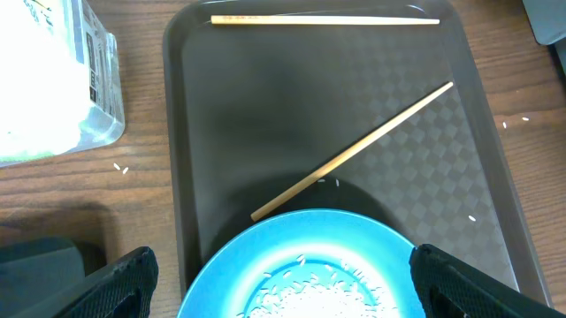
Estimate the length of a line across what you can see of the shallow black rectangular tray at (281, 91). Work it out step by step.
Physical size ≈ 31.9 cm
Edges: (171, 151), (502, 151)
Size in pixels = 502 - 171 = 331 px
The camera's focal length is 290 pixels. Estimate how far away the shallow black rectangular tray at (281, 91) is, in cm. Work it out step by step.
Distance = focal length · physical size / size in pixels = 290 · 31.9 / 331 = 27.9 cm
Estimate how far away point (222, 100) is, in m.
0.272
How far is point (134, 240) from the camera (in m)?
0.240
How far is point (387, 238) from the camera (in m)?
0.218
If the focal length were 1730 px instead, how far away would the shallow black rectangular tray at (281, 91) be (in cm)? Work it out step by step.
Distance = focal length · physical size / size in pixels = 1730 · 31.9 / 331 = 166.7 cm
